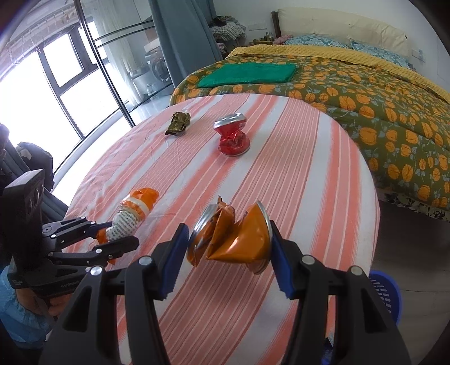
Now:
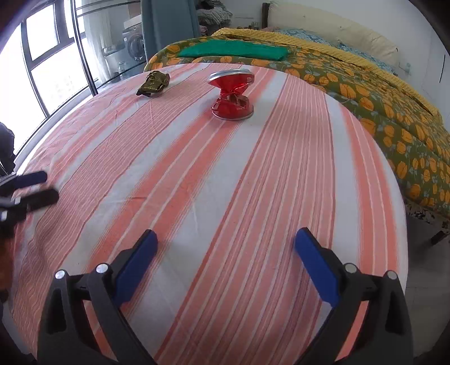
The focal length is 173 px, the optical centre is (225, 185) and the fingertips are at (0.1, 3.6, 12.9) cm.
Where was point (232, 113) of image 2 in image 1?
[232, 152]
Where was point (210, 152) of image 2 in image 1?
[215, 183]
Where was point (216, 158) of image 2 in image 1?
[218, 187]
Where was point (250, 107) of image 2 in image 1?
[247, 143]
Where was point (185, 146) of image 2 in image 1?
[200, 179]
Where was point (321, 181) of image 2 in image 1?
[289, 198]
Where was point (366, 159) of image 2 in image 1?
[342, 174]
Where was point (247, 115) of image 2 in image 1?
[244, 150]
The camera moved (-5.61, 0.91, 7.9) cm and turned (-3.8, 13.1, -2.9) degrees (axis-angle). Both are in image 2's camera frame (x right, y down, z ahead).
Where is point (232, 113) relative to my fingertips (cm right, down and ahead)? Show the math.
Same point in image 1: (232, 152)
Lens distortion: small
Without the rotation = (232, 152) rotated by (3.8, -13.1, 2.9) degrees = (194, 139)
Parallax in x = 194 − 232 = -38 px
Pixels from centre = 194 − 225 = -31 px
Depth = (focal length × move right − pixels from centre × move ahead) / parallax = (173 × (-5.61) − (-31) × 7.9) / (-38) = (-970.53 − (-244.9)) / (-38) = -725.63 / (-38) = 19.1 cm
Right of the camera ≈ 0.9 cm
Down from the camera ≈ -8.5 cm
From the fingertips = (right, down, depth) − fingertips = (0.9, -8.5, 19.1) − (0.1, 3.6, 12.9) = (0.8, -12.1, 6.2) cm
Between the fingers? no
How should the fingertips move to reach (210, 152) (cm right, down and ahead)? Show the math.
Same point in image 1: (215, 183)
Lens distortion: small
Without the rotation = (215, 183) rotated by (3.8, -13.1, 2.9) degrees = (174, 170)
Parallax in x = 174 − 210 = -36 px
Pixels from centre = 174 − 225 = -51 px
Depth = (focal length × move right − pixels from centre × move ahead) / parallax = (173 × (-5.61) − (-51) × 7.9) / (-36) = (-970.53 − (-402.9)) / (-36) = -567.63 / (-36) = 15.8 cm
Right of the camera = (x − centre x) × depth / focal length = (210 − 225) × 15.8 / 173 = -1.4 cm
Down from the camera = (y − centre y) × depth / focal length = (152 − 185) × 15.8 / 173 = -3.0 cm
From the fingertips = (right, down, depth) − fingertips = (-1.4, -3.0, 15.8) − (0.1, 3.6, 12.9) = (-1.5, -6.6, 2.9) cm
Between the fingers? no
